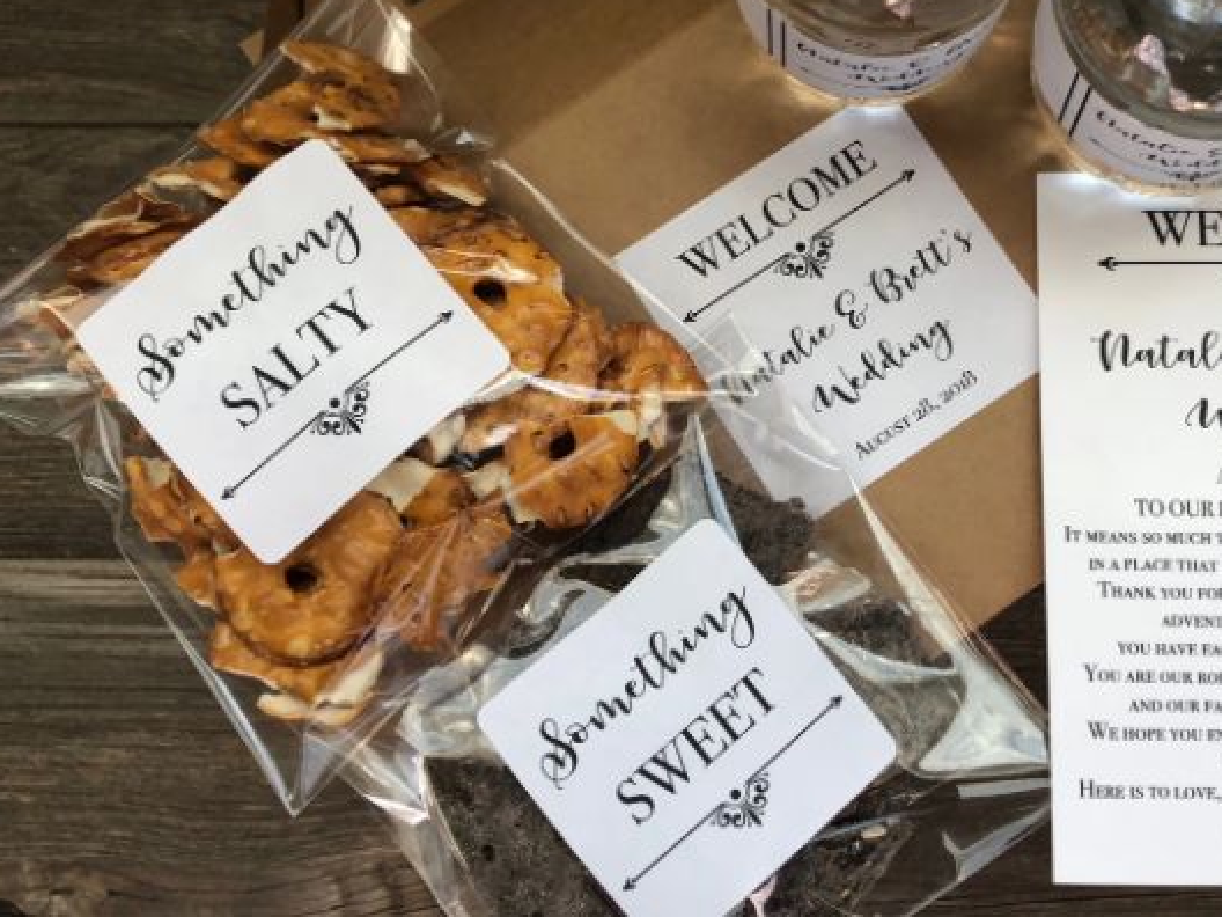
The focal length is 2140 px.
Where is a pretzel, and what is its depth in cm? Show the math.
Position in the image: (313, 587)
Edge pixels: (241, 637), (399, 524)
Span in the image = √((399 − 241)² + (637 − 524)²) = 194 px
Physical span ≈ 3.7 cm
Distance = focal length × physical span / span in the image = 2140 × 3.7 / 194 = 40.8 cm
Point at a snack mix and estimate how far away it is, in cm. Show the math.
Position in the image: (452, 468)
Edge pixels: (332, 47), (429, 654)
Span in the image = √((429 − 332)² + (654 − 47)²) = 615 px
Physical span ≈ 12.1 cm
Distance = focal length × physical span / span in the image = 2140 × 12.1 / 615 = 42.1 cm
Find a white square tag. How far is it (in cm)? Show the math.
Position in the image: (850, 295)
Edge pixels: (720, 188), (980, 411)
Span in the image = √((980 − 720)² + (411 − 188)²) = 343 px
Physical span ≈ 7.6 cm
Distance = focal length × physical span / span in the image = 2140 × 7.6 / 343 = 47.4 cm
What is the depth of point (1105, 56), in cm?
44.4
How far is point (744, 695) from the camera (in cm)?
43.8
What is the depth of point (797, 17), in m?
0.45
